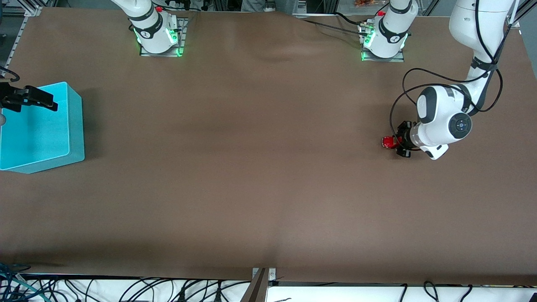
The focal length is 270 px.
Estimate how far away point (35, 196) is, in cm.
104.8
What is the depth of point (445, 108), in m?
0.737
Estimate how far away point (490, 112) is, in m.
1.164
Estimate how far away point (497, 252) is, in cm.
98.5
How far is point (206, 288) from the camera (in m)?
0.943
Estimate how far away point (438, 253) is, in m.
0.984
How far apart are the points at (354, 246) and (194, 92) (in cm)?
89.7
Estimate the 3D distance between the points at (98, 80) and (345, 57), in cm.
110.8
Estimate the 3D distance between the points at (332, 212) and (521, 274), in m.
0.692
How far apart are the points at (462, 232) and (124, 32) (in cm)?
165.8
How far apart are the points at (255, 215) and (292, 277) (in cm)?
24.9
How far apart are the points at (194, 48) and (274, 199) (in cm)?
78.2
